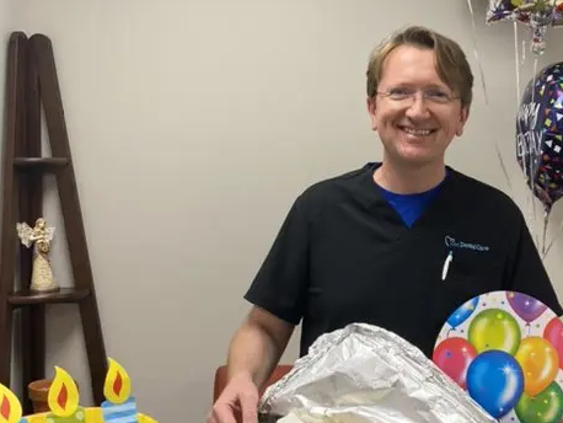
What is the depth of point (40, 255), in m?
2.096
